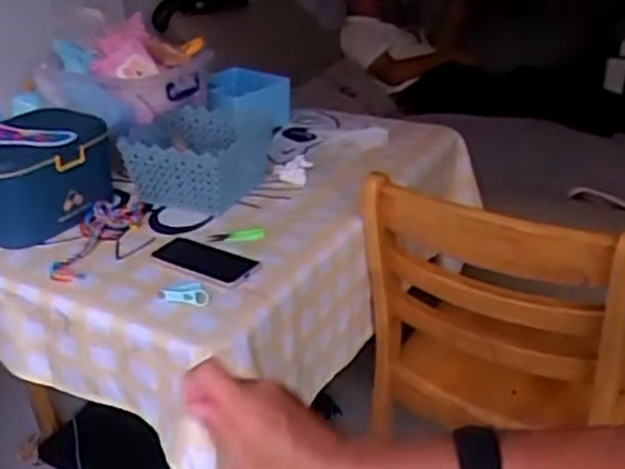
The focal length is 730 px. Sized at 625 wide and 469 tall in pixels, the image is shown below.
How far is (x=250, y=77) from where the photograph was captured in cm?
176.2

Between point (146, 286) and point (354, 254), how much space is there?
15.53 inches

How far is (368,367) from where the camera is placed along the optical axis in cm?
205.0

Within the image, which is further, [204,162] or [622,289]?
[204,162]

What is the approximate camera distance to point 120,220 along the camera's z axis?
126.5 centimetres

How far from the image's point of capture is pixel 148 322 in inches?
39.58

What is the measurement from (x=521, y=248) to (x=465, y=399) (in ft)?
1.389

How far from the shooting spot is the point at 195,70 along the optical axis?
150.4 cm

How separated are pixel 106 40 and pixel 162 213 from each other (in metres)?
0.482

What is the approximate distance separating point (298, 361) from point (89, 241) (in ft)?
1.330

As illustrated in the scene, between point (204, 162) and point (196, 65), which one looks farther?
point (196, 65)

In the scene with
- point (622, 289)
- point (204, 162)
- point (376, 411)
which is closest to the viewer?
point (622, 289)

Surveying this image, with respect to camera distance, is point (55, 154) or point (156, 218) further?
point (156, 218)

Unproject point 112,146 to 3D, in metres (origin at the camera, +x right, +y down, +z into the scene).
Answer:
(-0.377, -0.168, 1.345)

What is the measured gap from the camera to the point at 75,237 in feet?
4.082

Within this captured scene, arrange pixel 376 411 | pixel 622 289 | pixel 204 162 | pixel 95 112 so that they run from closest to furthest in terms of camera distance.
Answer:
pixel 622 289
pixel 204 162
pixel 95 112
pixel 376 411

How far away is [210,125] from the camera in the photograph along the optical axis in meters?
1.494

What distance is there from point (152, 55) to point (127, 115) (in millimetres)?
131

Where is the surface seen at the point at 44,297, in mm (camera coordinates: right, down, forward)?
(-402, 93, 1046)

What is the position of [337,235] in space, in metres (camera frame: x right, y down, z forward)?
(0.039, 0.001, 1.213)

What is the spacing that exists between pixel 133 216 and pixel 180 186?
10.4cm

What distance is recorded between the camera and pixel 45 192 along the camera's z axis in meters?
1.198

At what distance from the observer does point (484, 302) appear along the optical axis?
4.243 feet
